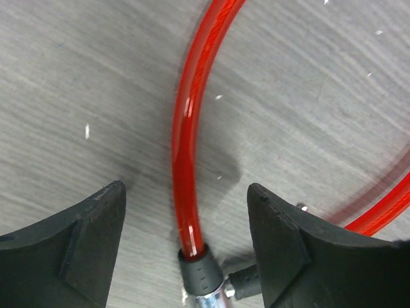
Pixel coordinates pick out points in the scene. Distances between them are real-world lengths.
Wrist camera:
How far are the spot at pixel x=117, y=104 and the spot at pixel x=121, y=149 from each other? 0.023 m
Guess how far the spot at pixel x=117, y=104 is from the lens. 0.133 m
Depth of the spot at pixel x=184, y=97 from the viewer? 0.131 m
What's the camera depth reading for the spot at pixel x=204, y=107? 0.143 m
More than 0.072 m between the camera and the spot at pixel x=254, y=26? yes
